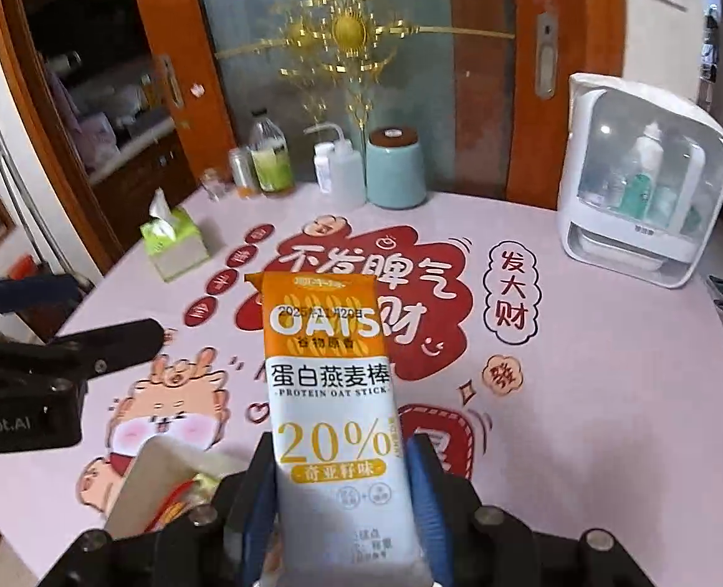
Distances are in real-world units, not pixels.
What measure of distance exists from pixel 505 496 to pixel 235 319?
0.414m

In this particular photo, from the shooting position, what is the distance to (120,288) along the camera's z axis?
0.621m

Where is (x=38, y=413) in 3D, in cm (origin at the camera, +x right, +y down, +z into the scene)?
(-8.9, 3.0, 7.3)

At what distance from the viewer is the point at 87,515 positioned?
308 millimetres

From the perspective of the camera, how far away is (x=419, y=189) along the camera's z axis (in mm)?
675

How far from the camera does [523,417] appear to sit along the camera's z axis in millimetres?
371

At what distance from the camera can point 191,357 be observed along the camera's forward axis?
47.7cm

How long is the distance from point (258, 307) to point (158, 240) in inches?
9.39

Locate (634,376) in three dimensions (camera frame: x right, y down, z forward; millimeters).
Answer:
(348, 92, 386)

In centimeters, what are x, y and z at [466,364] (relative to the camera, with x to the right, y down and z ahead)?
(12.3, 8.1, 42.9)

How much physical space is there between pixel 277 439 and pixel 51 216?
1.703m

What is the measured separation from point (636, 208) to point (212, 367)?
2.121ft

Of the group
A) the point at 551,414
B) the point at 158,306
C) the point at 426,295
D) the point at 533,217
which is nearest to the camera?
the point at 551,414

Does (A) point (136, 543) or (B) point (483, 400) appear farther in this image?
(B) point (483, 400)

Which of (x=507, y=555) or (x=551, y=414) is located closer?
(x=507, y=555)

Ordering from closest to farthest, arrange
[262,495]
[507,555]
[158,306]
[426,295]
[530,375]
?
[507,555]
[262,495]
[530,375]
[426,295]
[158,306]

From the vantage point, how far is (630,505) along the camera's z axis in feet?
0.901

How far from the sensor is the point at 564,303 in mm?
487

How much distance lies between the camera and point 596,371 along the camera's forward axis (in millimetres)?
400

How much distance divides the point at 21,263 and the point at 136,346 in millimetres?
1563

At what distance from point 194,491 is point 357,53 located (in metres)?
0.727

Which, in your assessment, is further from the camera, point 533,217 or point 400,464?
point 533,217

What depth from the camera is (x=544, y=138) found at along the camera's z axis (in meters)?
0.599
